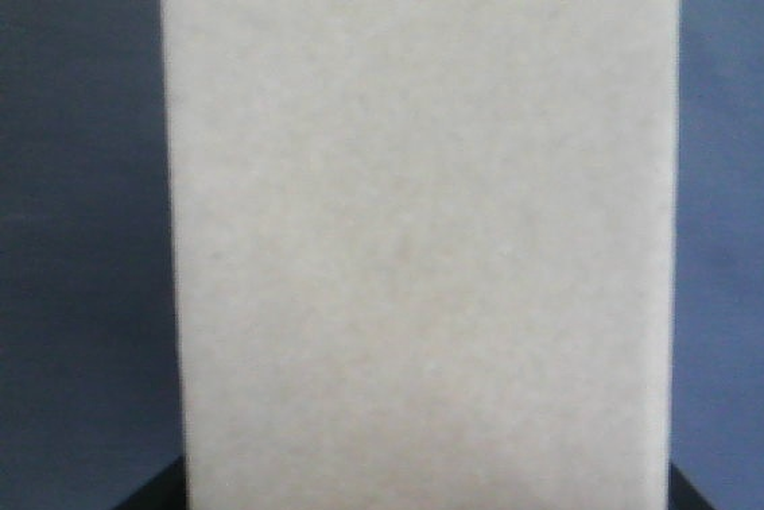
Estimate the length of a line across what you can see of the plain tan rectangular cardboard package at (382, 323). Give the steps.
Actual size ≈ 5.6 cm
Opposite edges: (181, 323), (669, 323)
Size in pixels = 669 - 181 = 488 px
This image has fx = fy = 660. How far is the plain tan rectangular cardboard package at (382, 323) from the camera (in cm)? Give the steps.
Distance = focal length × actual size / size in pixels = 660 × 5.6 / 488 = 7.6 cm
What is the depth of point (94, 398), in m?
0.266
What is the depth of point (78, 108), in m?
0.278
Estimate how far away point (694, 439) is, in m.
0.418
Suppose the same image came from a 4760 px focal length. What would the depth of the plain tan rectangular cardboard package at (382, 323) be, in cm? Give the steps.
Distance = focal length × actual size / size in pixels = 4760 × 5.6 / 488 = 54.6 cm
